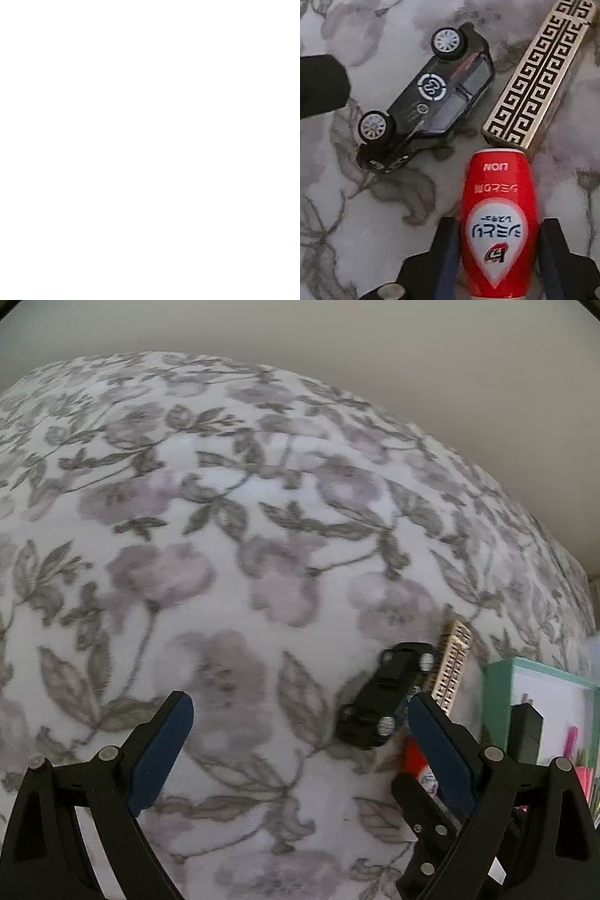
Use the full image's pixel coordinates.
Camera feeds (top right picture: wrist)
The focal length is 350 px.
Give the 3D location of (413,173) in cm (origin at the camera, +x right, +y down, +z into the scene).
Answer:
(-1.6, 1.0, 15.2)

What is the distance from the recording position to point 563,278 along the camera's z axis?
0.08 m

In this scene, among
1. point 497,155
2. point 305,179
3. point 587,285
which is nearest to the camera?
point 587,285

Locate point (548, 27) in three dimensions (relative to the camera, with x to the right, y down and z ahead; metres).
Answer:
(0.042, -0.053, 0.139)

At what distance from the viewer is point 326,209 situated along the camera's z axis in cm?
16.1

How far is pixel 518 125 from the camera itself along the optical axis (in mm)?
130

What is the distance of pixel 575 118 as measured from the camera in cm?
13.5

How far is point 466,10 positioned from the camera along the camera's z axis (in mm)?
175

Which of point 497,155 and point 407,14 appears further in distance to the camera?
point 407,14

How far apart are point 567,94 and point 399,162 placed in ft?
0.25

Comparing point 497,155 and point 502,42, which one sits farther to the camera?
point 502,42

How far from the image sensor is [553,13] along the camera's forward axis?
14.0 cm

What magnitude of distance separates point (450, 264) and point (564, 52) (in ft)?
0.31

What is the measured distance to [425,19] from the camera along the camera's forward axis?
0.18 m

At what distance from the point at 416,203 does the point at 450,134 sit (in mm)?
33

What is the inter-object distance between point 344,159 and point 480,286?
0.09 metres

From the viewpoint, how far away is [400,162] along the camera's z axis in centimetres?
14.6
